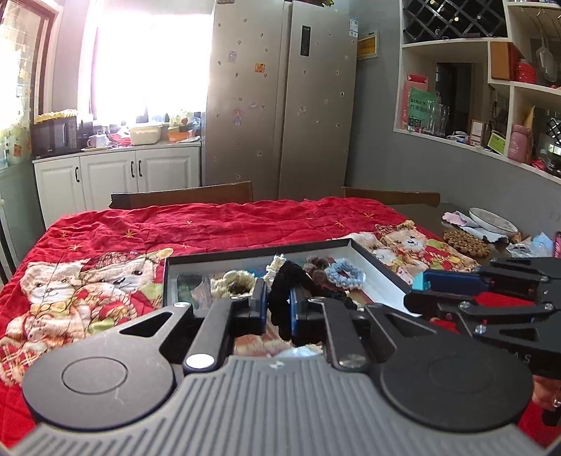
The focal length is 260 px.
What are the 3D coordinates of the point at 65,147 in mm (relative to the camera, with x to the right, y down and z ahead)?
(-1512, -536, 1338)

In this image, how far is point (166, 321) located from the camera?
80 millimetres

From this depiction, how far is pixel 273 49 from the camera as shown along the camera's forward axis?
1235mm

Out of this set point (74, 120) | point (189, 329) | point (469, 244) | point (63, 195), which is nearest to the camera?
point (189, 329)

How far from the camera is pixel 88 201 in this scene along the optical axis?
5.011ft

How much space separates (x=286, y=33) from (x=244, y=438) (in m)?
1.63

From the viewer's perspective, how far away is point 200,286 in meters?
0.35

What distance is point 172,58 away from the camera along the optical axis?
5.649 feet

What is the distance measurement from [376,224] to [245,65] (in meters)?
1.14

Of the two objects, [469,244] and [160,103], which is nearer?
[469,244]

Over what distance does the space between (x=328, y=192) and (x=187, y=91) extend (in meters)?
1.41

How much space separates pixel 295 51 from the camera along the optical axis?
127.2cm

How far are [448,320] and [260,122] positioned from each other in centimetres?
142.0

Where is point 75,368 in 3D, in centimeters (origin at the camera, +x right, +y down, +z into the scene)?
(-5.4, 3.9, 4.5)

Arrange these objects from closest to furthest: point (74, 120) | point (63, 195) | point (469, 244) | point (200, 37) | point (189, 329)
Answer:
point (189, 329) < point (469, 244) < point (74, 120) < point (63, 195) < point (200, 37)

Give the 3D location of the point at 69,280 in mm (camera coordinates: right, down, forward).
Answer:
(-339, 94, 318)

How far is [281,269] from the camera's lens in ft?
0.50

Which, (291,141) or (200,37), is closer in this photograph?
(291,141)

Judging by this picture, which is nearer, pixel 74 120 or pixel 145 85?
pixel 74 120

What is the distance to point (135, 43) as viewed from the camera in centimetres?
156.1

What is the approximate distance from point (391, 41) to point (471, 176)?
945 mm

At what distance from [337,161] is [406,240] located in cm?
117.5

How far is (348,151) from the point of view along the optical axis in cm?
163.5
